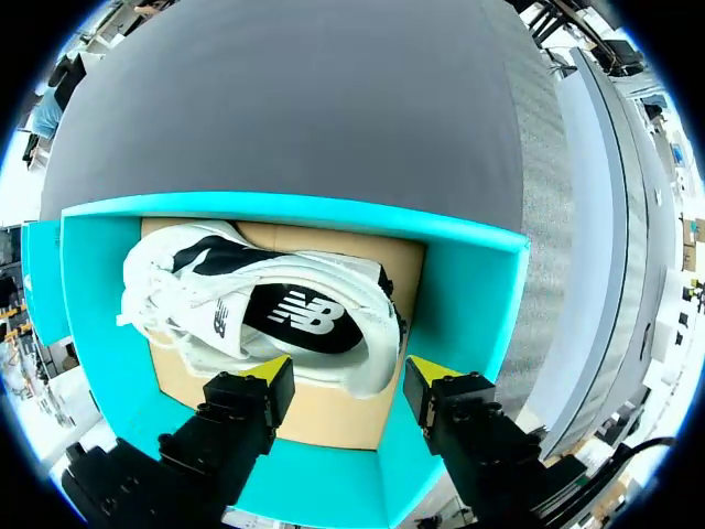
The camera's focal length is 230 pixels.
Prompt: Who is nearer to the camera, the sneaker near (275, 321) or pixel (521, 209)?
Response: The sneaker near (275, 321)

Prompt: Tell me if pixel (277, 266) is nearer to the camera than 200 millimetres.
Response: Yes

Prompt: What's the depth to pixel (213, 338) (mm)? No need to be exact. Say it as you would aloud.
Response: One hundred twenty-seven millimetres

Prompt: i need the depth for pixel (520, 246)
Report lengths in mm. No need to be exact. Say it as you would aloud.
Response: Eighty-three millimetres

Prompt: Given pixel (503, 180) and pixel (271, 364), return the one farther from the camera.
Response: Pixel (503, 180)

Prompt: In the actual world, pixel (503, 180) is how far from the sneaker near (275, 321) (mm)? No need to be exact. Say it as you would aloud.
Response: Two hundred eighty millimetres

